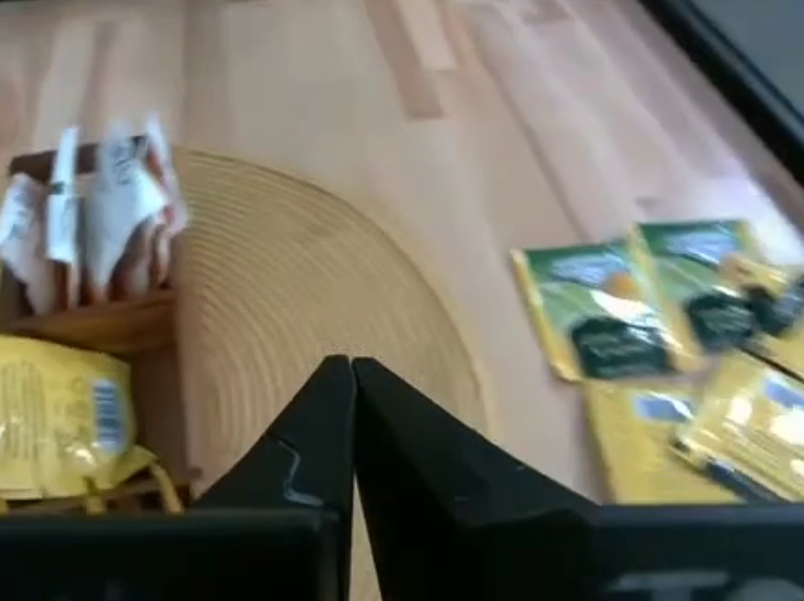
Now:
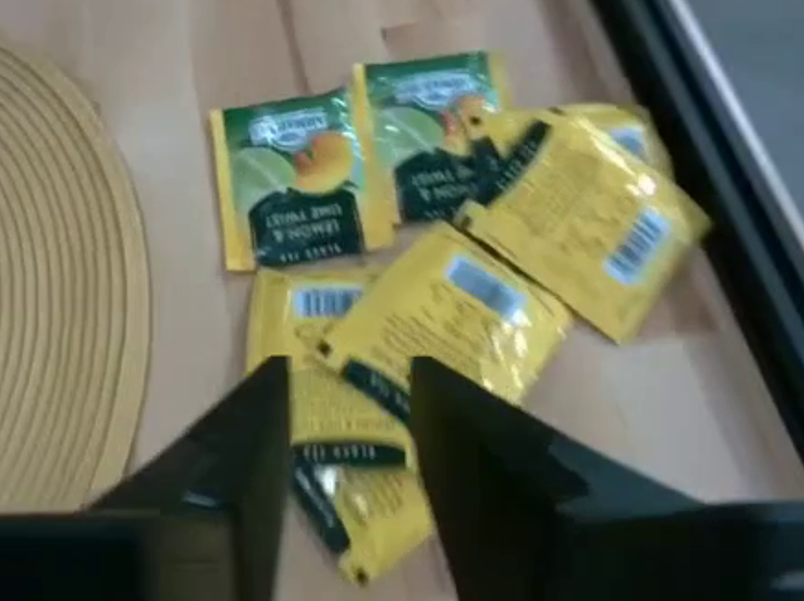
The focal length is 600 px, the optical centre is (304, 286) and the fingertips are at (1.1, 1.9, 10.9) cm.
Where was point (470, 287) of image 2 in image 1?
[786, 403]
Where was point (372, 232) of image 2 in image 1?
[678, 354]
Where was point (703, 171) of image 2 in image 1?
out of view
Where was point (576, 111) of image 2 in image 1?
out of view
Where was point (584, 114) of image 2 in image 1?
out of view
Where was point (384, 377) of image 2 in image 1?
[741, 472]
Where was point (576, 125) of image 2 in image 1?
out of view
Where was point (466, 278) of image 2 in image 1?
[780, 395]
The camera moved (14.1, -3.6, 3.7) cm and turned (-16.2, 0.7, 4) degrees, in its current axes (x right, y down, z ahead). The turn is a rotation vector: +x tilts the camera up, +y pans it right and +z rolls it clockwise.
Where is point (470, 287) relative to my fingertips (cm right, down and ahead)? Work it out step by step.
In image 1: (786, 403)
Lens distortion: small
With the camera's turn undone = (786, 403) rotated by (16.2, -0.7, -4) degrees = (772, 199)
Shift in x = 772 - 470 = 302 px
Pixels from centre = 772 - 304 = 468 px
Depth = (focal length * move right - pixels from centre * move ahead) / shift = (600 * 14.1 - 468 * 3.7) / 302 = (8460 - 1731.6) / 302 = 6728.4 / 302 = 22.3 cm
Right of the camera = (x - centre x) * depth / focal length = (470 - 304) * 22.3 / 600 = 6.2 cm
Down from the camera = (y - centre y) * depth / focal length = (287 - 286) * 22.3 / 600 = 0.0 cm
Offset = (right, down, depth) - fingertips = (6.2, 0.0, 22.3) - (1.1, 1.9, 10.9) = (5.1, -1.9, 11.4) cm
Would closing now pinch that exact spot? no
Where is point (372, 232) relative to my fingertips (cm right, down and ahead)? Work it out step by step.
In image 1: (678, 354)
Lens distortion: small
With the camera's turn undone = (678, 354) rotated by (16.2, -0.7, -4) degrees = (671, 157)
Shift in x = 671 - 372 = 299 px
Pixels from centre = 671 - 304 = 367 px
Depth = (focal length * move right - pixels from centre * move ahead) / shift = (600 * 14.1 - 367 * 3.7) / 299 = (8460 - 1357.9) / 299 = 7102.1 / 299 = 23.8 cm
Right of the camera = (x - centre x) * depth / focal length = (372 - 304) * 23.8 / 600 = 2.7 cm
Down from the camera = (y - centre y) * depth / focal length = (232 - 286) * 23.8 / 600 = -2.1 cm
Offset = (right, down, depth) - fingertips = (2.7, -2.1, 23.8) - (1.1, 1.9, 10.9) = (1.6, -4.0, 12.9) cm
Would closing now pinch that exact spot? no
